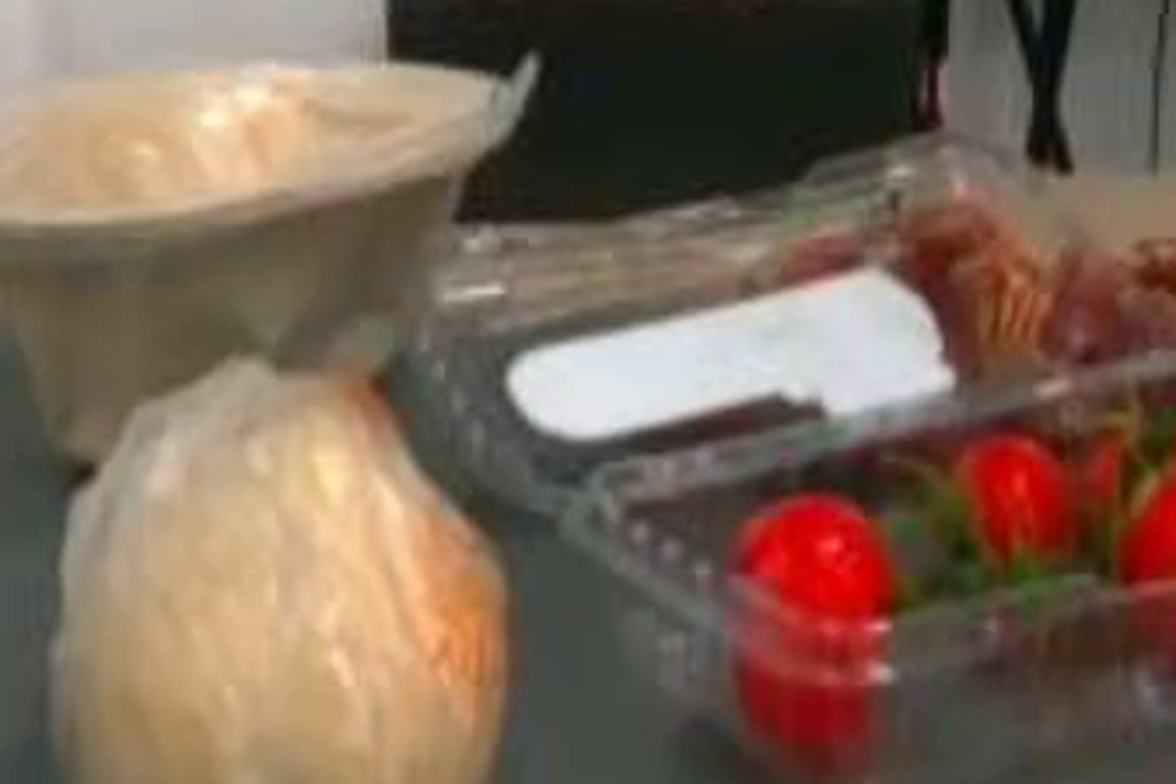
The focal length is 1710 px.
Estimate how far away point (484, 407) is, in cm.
42.0
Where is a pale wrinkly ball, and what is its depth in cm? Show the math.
Position in the image: (274, 673)
Edge pixels: (63, 615), (505, 664)
Apparent size = √((505 - 63)² + (664 - 615)²) = 445 px
Actual size ≈ 7.3 cm
Distance from the camera = focal length × actual size / apparent size = 1710 × 7.3 / 445 = 28.1 cm
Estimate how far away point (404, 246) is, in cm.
46.1
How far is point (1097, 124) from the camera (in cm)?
270.3
